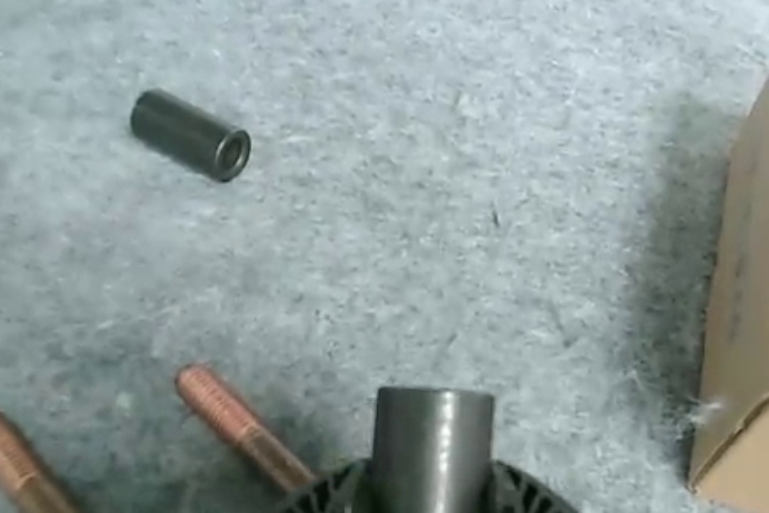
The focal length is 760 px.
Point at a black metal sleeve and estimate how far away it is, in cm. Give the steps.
Location: (199, 140)
Endpoints: (178, 159), (202, 110)
Apparent size = sqrt((202 - 178)**2 + (159 - 110)**2) = 55 px
Actual size ~ 1.7 cm
Distance from the camera = focal length * actual size / apparent size = 760 * 1.7 / 55 = 23.5 cm
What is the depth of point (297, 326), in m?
0.217
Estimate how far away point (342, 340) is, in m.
0.216
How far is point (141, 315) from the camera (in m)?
0.212
